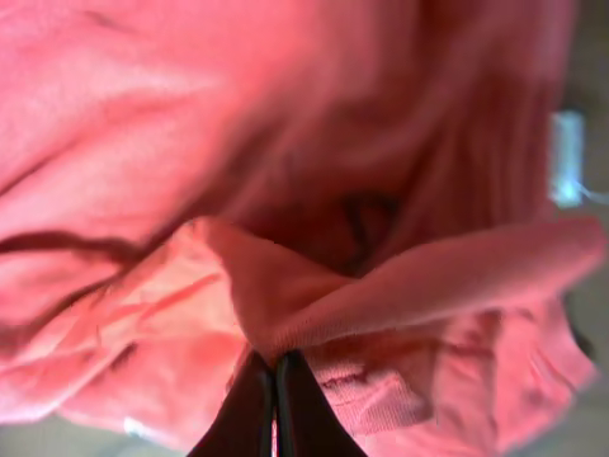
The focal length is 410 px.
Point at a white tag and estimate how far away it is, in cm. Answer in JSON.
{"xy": [566, 160], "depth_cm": 14.6}
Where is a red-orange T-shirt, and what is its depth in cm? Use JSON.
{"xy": [122, 127], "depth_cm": 17.2}
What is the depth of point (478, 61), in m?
0.142
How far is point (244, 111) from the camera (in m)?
0.163
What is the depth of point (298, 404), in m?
0.066
